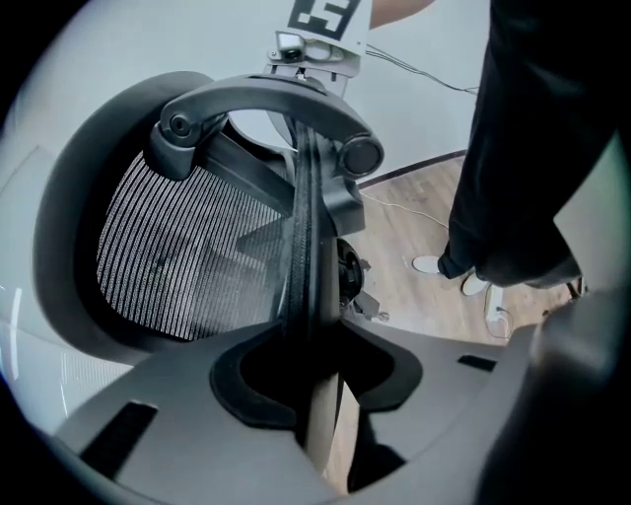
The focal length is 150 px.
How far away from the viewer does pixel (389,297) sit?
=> 0.901m, roughly.
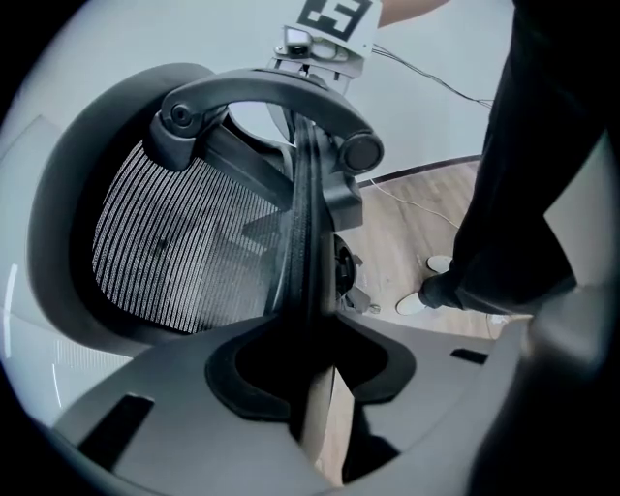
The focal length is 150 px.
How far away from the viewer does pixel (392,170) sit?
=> 1.122m, roughly.
